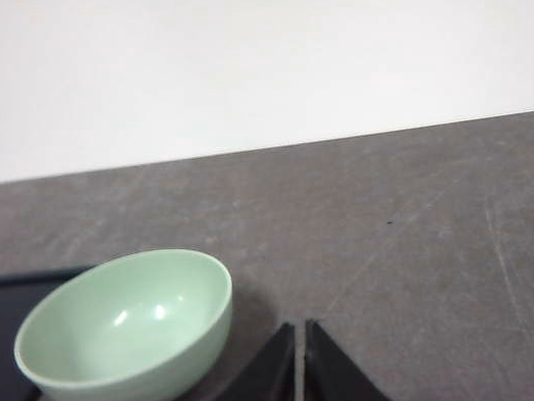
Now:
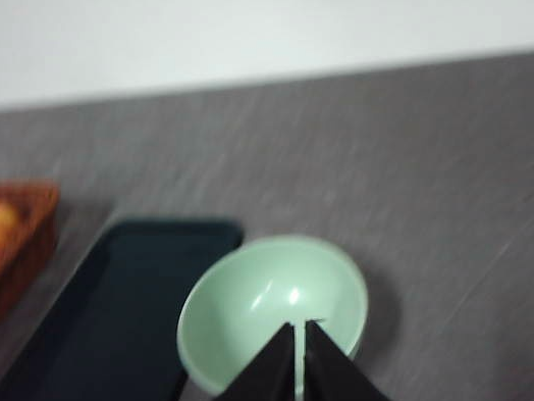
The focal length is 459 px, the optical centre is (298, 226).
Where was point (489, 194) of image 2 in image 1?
[356, 224]
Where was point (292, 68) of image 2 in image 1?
[180, 152]
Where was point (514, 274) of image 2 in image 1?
[380, 278]
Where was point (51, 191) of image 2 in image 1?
out of view
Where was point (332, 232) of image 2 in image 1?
hidden
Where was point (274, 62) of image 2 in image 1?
[162, 146]
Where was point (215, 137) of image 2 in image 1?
[96, 206]
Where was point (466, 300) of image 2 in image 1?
[337, 302]
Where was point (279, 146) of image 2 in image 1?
[162, 207]
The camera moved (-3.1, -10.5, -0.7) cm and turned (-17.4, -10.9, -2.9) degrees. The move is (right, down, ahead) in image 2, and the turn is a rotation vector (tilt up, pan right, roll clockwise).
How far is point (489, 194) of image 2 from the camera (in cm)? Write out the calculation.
Same point in image 1: (356, 224)
Lens distortion: small
Without the rotation = (356, 224) rotated by (17.4, 10.9, 2.9) degrees = (458, 82)
Parallax in y = 82 − 194 = -112 px
Pixels from centre = 82 − 226 = -144 px
Depth = (focal length × move down − pixels from centre × move ahead) ÷ parallax = (459 × (-10.5) − (-144) × (-0.7)) ÷ (-112) = (-4819.5 − 100.8) ÷ (-112) = -4920.3 ÷ (-112) = 43.9 cm
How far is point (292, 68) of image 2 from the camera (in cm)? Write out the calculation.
Same point in image 1: (180, 152)
Lens distortion: small
Without the rotation = (180, 152) rotated by (17.4, 10.9, 2.9) degrees = (271, -3)
Parallax in y = -3 − 68 = -71 px
Pixels from centre = -3 − 226 = -229 px
Depth = (focal length × move down − pixels from centre × move ahead) ÷ parallax = (459 × (-10.5) − (-229) × (-0.7)) ÷ (-71) = (-4819.5 − 160.3) ÷ (-71) = -4979.8 ÷ (-71) = 70.1 cm
